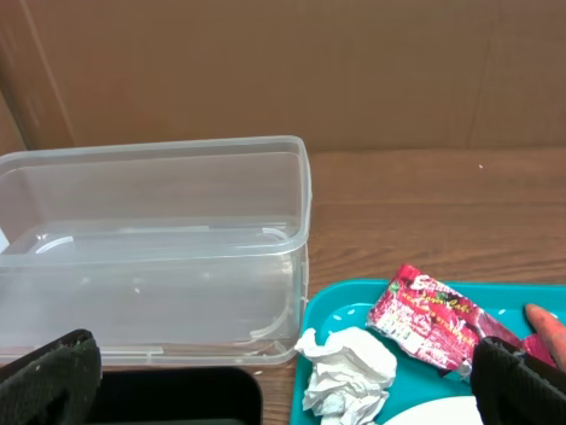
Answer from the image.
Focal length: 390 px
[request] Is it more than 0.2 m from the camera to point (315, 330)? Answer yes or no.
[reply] Yes
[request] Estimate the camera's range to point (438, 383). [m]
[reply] 0.262 m
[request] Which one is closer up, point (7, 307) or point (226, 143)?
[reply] Point (7, 307)
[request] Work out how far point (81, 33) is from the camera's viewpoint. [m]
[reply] 0.589 m
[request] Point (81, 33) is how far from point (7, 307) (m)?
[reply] 0.464 m
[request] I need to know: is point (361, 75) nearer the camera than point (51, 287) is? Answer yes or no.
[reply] No
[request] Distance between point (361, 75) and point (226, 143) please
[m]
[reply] 0.268 m
